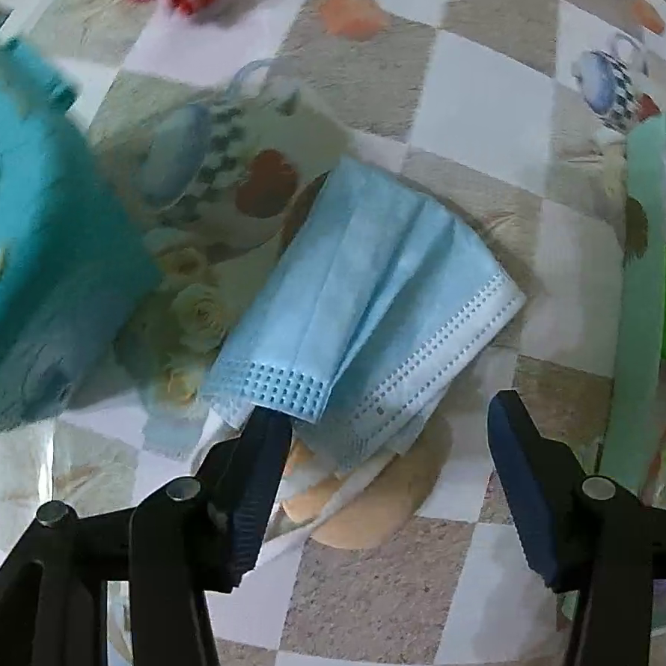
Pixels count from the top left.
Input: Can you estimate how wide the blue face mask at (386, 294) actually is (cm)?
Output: Side to side, the width of the blue face mask at (386, 294) is about 6.3 centimetres.
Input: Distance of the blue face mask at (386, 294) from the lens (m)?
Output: The blue face mask at (386, 294) sits 0.134 metres from the camera.
